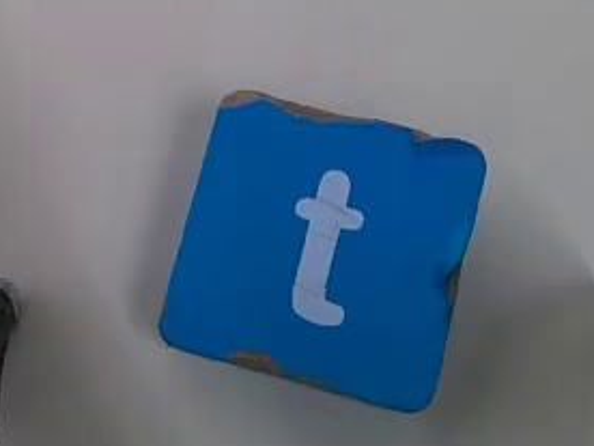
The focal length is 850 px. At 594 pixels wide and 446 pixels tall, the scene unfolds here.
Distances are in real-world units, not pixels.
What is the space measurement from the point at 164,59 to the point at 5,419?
5.1 cm

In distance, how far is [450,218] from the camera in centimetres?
10.2

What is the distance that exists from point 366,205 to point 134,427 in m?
0.039

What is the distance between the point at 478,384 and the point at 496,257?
1.6cm

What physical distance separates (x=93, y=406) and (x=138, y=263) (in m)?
0.019

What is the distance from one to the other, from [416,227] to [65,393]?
0.153 feet

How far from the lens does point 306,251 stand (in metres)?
0.099

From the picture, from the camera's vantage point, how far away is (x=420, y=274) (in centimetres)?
10.0

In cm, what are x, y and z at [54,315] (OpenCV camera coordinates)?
(-3.0, 1.2, 10.4)

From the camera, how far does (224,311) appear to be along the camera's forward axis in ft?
0.318

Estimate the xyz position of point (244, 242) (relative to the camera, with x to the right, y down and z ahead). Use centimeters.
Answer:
(-0.6, 0.2, 9.9)

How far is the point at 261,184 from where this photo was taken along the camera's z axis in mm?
100

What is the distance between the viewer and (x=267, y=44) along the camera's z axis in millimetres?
113

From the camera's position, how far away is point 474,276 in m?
0.110

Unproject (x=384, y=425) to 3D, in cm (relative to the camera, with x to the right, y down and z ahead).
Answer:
(1.0, 2.5, 10.7)

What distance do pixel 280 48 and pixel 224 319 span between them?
0.125 feet

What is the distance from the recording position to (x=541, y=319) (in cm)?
11.0

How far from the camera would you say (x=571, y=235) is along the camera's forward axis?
111 millimetres
